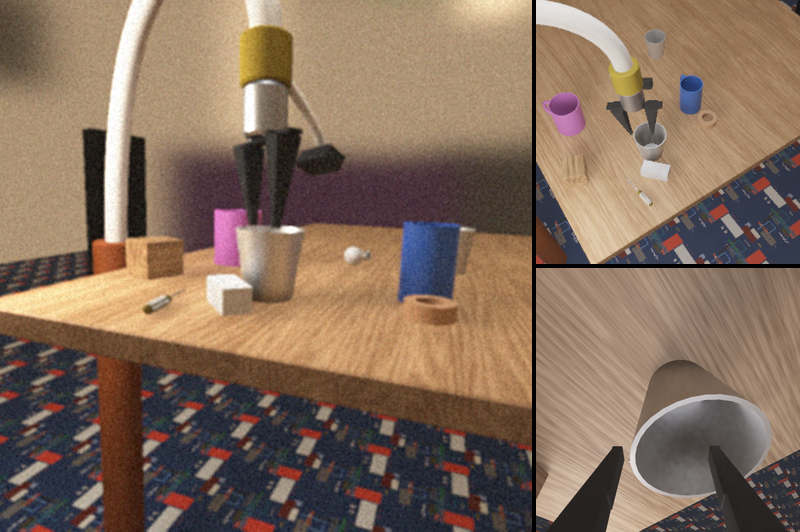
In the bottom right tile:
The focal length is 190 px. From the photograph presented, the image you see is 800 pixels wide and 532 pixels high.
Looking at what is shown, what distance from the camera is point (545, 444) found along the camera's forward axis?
204mm

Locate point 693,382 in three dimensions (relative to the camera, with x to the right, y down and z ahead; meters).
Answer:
(0.015, -0.010, 0.109)

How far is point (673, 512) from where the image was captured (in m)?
0.305

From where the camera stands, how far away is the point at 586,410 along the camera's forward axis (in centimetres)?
18.8

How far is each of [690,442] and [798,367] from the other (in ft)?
0.438

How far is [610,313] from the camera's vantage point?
0.145 m

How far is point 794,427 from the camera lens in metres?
0.234

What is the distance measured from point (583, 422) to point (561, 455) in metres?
0.056

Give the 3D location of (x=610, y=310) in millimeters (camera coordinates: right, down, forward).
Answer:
(-44, -69, 144)

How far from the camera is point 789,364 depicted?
0.187 metres

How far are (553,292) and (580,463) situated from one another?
0.180m

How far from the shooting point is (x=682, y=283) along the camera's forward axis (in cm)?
14.0

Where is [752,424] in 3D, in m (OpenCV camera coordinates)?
(0.055, 0.016, 0.122)

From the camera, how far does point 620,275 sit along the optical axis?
0.438 feet

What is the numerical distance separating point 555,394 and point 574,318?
0.241 feet

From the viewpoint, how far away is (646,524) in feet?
1.039
